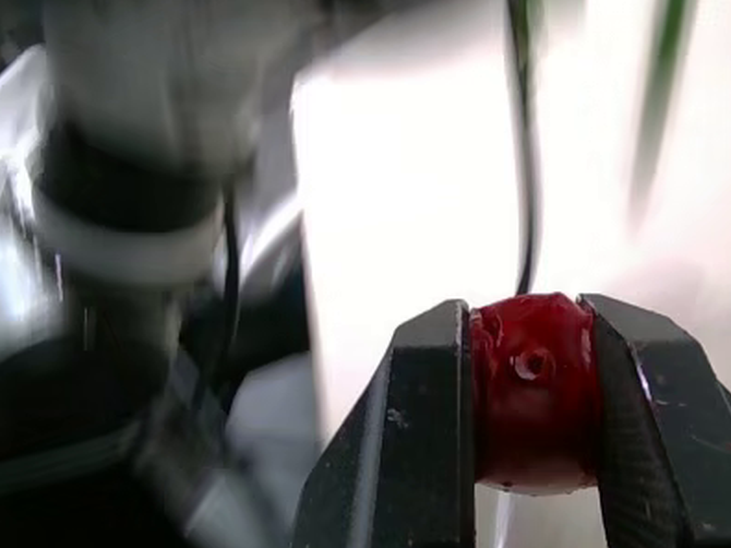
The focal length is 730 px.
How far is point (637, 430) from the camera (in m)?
0.070
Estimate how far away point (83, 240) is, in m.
0.232
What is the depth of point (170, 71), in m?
0.196
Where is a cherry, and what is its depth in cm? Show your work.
Location: (530, 390)
Edge pixels: (531, 295), (541, 490)
Span in the image = sqrt((541 - 531)**2 + (490 - 295)**2) = 195 px
Real span ~ 2.4 cm
Distance = focal length * real span / span in the image = 730 * 2.4 / 195 = 9.0 cm
